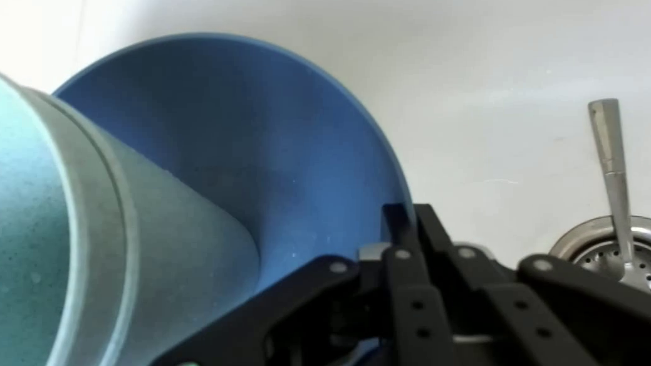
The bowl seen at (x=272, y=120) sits 20.2 centimeters from the camera.
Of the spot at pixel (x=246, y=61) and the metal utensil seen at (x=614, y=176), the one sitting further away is the metal utensil seen at (x=614, y=176).
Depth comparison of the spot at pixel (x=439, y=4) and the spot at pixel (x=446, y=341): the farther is the spot at pixel (x=439, y=4).
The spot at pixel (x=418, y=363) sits 7.8 centimeters from the camera.
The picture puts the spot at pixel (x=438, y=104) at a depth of 38.7 centimeters.
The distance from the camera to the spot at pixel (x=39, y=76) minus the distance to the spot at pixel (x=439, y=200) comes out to -8.2 centimeters.
